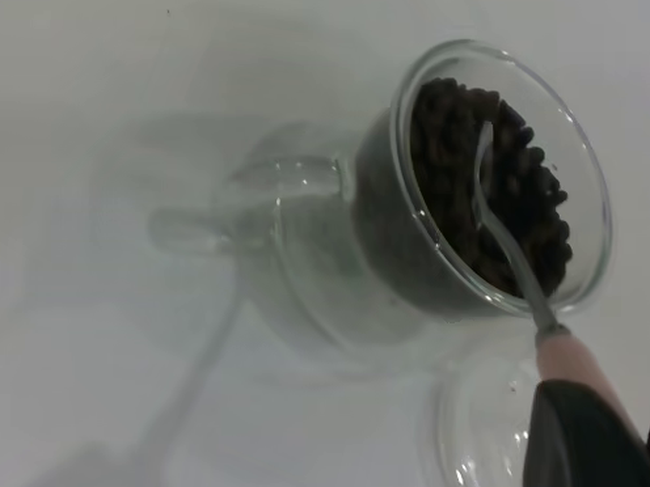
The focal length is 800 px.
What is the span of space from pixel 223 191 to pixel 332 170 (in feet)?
0.16

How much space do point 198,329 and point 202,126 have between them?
0.246 feet

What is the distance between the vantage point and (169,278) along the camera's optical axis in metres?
0.26

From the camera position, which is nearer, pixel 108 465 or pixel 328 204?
pixel 108 465

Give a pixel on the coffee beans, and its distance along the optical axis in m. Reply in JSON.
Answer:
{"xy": [499, 198], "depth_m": 0.258}

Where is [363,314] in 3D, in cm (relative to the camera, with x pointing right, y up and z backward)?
(1.4, -2.6, -29.2)

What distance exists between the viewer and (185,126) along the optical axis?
11.05 inches

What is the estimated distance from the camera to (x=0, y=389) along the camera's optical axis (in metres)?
0.22

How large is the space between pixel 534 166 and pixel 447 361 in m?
0.09

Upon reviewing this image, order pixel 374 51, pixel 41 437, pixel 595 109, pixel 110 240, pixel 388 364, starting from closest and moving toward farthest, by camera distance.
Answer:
1. pixel 41 437
2. pixel 110 240
3. pixel 388 364
4. pixel 374 51
5. pixel 595 109

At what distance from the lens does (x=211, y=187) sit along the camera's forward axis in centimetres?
27.7

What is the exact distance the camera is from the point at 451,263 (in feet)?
0.75

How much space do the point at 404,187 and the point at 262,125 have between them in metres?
0.09

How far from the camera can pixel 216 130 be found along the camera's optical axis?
288 millimetres

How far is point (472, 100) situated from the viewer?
0.855 feet

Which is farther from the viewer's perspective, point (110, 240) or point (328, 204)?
point (328, 204)

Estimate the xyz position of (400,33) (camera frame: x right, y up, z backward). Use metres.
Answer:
(0.034, 0.094, -0.362)

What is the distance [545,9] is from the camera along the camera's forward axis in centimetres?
43.1
